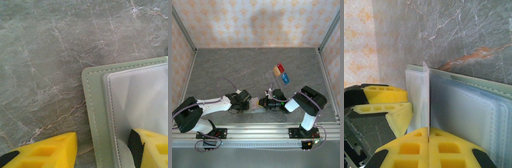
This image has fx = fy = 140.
In the wrist camera image, pointing straight at the card holder at column 94, row 115 requires the gripper to move up.
